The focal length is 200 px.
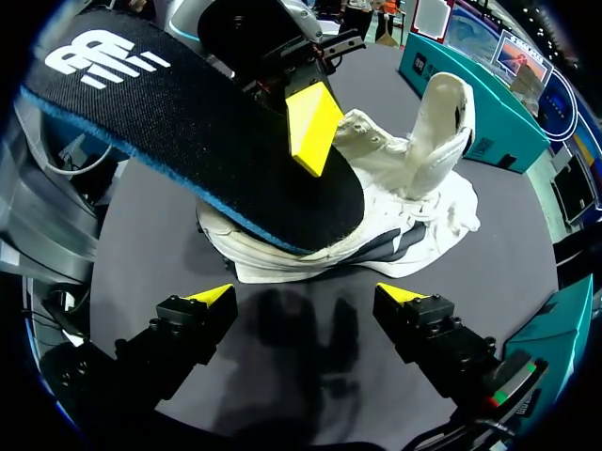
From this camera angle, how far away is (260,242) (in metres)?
0.117

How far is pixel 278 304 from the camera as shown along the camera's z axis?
6.86 inches

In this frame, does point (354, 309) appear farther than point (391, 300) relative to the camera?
Yes

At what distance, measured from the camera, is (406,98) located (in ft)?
1.138

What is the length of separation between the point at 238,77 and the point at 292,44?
0.055 metres

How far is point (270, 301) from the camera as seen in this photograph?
17.6cm

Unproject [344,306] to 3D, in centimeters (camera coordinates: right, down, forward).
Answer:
(3.7, 8.7, 17.4)

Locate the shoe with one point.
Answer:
[419, 189]

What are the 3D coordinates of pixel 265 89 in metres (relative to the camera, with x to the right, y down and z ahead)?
(-0.029, -0.094, 0.125)

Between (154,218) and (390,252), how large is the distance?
27.7cm

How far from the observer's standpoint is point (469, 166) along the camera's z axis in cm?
26.1

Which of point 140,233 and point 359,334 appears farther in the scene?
point 140,233

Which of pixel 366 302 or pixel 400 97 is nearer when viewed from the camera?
pixel 366 302

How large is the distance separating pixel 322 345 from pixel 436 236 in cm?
14.4

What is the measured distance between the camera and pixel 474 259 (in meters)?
0.189

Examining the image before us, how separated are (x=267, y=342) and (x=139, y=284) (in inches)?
6.80

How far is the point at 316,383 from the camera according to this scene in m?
0.138

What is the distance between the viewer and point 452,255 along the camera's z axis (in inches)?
7.62
